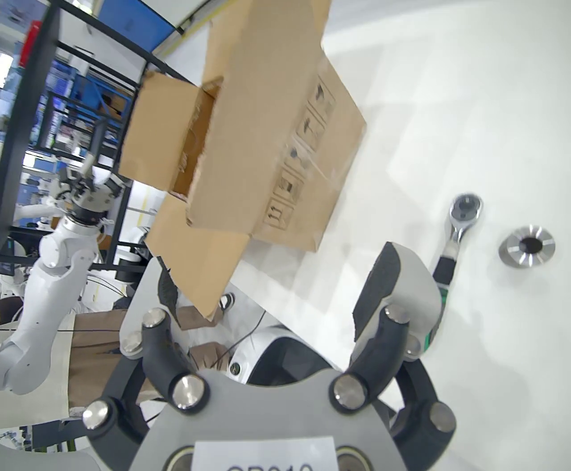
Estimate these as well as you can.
Input: From where the camera stands, is the spot at pixel x=470, y=255 or the spot at pixel x=399, y=185 closer?
Output: spot at pixel x=470, y=255
Input: From where the camera sits, does the spot at pixel x=339, y=49 lie nearer than the box located at x=268, y=133? (yes/no)
Output: no
Input: By how much does the camera's distance to the spot at pixel x=316, y=349 exceed its distance to the wrench located at x=458, y=223 (centimetres)? Number only.
Output: 9.9
Input: the depth at the spot at pixel x=312, y=282 (centimetres)? Number only.
Output: 37.8
